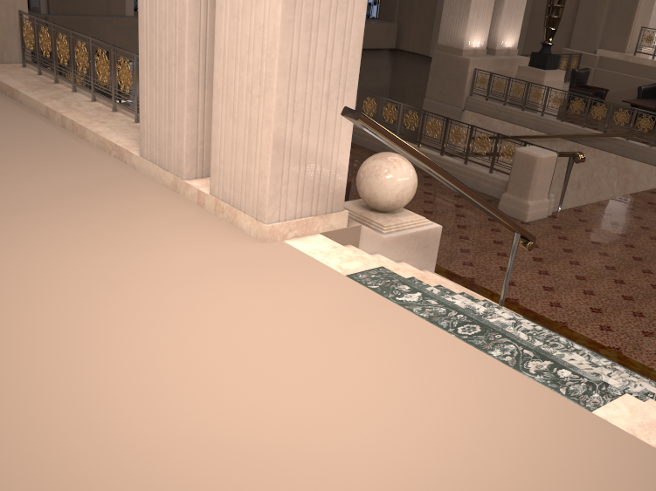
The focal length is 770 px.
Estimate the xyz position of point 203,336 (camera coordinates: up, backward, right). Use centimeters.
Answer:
(-47, -394, -64)

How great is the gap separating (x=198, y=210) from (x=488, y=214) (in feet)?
7.12

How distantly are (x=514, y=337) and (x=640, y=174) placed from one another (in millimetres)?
9914

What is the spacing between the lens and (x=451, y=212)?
9468 millimetres

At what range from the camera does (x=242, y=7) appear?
501 centimetres

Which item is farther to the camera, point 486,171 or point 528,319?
point 486,171

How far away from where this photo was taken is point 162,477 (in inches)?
113

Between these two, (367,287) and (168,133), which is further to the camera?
(168,133)

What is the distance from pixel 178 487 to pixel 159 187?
11.9 ft

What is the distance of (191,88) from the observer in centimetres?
571

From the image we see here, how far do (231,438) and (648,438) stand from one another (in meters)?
1.90

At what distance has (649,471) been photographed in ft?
10.5

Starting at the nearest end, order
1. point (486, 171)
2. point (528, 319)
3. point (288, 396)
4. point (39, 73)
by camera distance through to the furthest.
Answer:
1. point (288, 396)
2. point (528, 319)
3. point (39, 73)
4. point (486, 171)

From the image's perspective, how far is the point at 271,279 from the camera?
4.69 m

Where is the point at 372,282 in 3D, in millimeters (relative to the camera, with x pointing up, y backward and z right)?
(-231, -4802, 278)

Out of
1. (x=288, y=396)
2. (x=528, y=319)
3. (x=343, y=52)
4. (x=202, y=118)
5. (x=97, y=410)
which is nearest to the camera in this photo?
(x=97, y=410)

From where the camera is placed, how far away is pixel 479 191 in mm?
10427

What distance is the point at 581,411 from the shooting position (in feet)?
11.9

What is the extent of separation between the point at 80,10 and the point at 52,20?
0.85m

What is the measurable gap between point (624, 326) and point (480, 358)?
3433 millimetres

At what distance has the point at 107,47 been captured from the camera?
17.6 metres

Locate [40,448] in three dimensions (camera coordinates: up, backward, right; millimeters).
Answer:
(-795, -2952, -1126)

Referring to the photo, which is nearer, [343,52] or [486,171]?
[343,52]
